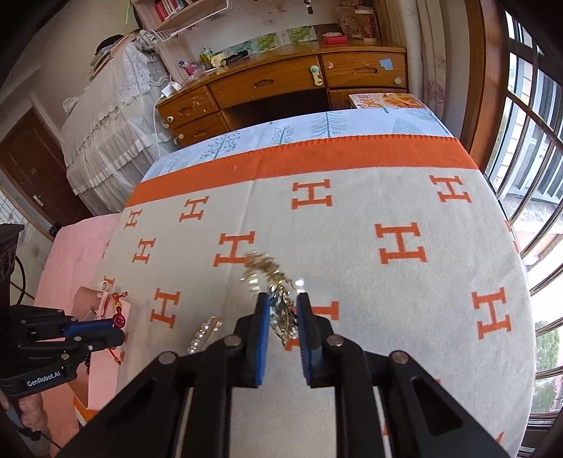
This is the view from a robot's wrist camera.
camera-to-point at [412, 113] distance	29.2 cm
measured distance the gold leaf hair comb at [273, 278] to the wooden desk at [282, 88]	87.9 cm
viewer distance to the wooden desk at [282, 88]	72.3 cm
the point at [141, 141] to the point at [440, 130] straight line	129.0 cm
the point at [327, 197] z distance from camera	23.7 cm
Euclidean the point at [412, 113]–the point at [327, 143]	19.8 cm
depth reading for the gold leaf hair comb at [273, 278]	14.2 cm
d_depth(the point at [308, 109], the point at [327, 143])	53.7 cm
